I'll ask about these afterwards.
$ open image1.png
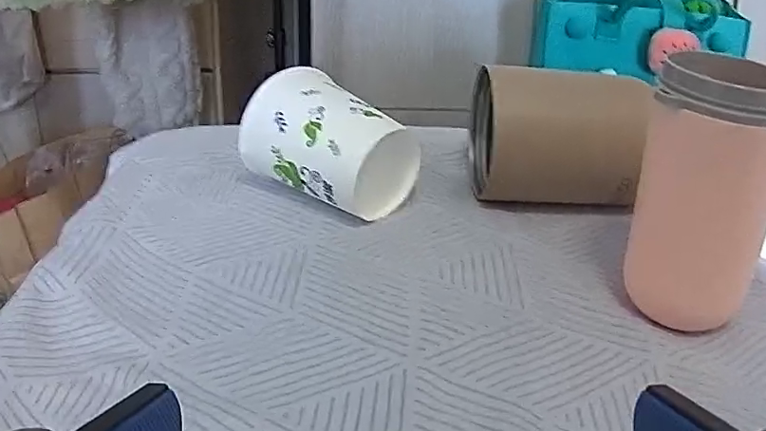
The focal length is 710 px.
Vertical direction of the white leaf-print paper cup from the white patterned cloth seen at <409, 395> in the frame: up
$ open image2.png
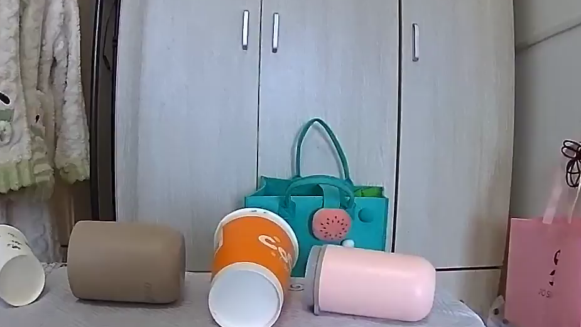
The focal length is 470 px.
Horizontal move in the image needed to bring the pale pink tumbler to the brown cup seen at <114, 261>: left.
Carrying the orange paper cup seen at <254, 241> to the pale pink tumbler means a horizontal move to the right in the frame.
